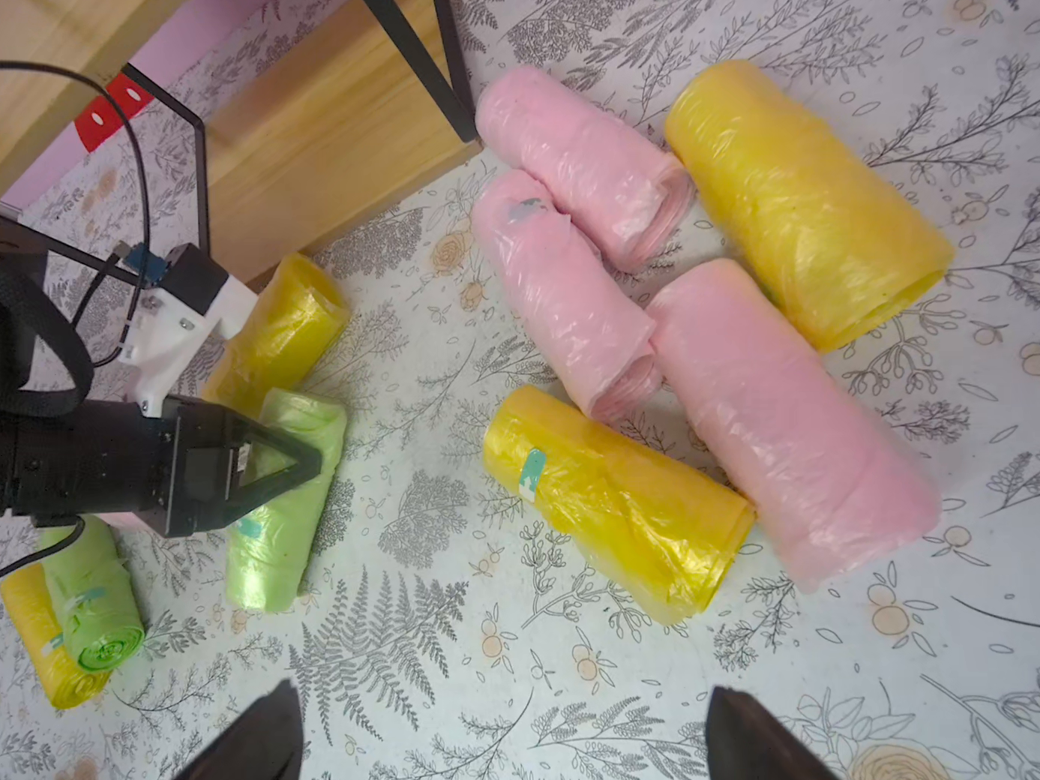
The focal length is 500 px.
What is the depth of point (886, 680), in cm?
21.7
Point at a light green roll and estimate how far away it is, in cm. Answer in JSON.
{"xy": [270, 538], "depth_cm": 33.8}
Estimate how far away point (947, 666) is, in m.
0.210
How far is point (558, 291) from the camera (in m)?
0.255
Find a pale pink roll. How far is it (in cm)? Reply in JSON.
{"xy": [620, 184], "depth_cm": 25.5}
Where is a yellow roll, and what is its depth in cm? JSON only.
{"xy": [845, 253], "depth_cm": 21.0}
